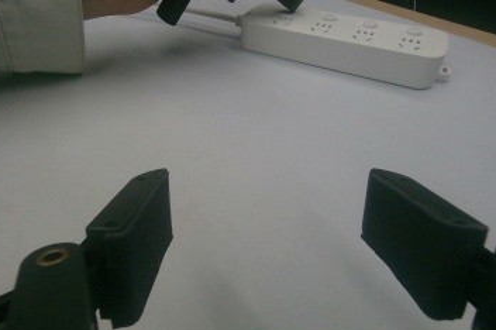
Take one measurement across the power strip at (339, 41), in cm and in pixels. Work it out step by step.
Real size ≈ 19.6 cm
Edges: (238, 21), (443, 62)
Apparent size = √((443 - 238)² + (62 - 21)²) = 209 px
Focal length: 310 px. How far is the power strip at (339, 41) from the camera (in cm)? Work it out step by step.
Distance = focal length × real size / apparent size = 310 × 19.6 / 209 = 29.1 cm
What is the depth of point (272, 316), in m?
0.14
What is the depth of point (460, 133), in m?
0.24
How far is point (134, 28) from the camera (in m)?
0.39
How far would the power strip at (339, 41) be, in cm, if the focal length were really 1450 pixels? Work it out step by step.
Distance = focal length × real size / apparent size = 1450 × 19.6 / 209 = 136.0 cm
